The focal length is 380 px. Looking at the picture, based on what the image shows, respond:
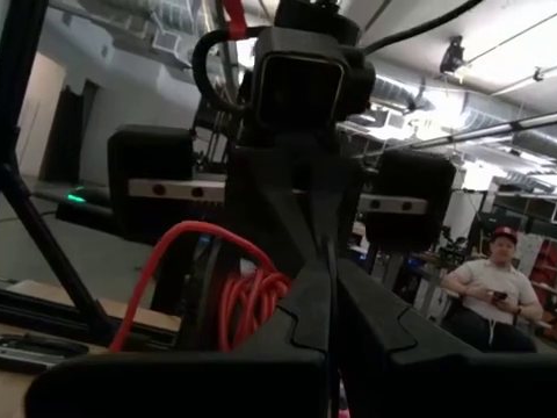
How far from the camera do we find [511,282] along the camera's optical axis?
244.0 centimetres

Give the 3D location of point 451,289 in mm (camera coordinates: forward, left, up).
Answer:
(2535, -1197, -556)

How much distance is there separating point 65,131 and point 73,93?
508mm

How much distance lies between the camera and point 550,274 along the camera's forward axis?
4386 millimetres

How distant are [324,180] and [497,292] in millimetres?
2677

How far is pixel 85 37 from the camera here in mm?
4972

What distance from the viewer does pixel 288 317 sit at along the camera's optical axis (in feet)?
0.225

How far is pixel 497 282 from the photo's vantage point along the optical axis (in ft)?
8.061

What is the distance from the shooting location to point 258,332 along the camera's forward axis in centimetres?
6.4

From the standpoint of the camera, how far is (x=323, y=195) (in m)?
0.188

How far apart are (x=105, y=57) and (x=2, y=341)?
5.343m

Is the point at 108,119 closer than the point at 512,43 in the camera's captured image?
No

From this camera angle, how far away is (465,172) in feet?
16.814

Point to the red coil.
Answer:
(251, 295)

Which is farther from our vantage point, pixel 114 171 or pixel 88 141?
pixel 88 141

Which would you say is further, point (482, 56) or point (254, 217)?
point (482, 56)

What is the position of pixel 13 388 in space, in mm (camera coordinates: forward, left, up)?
(456, 315, -213)

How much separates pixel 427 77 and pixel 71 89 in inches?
176.31
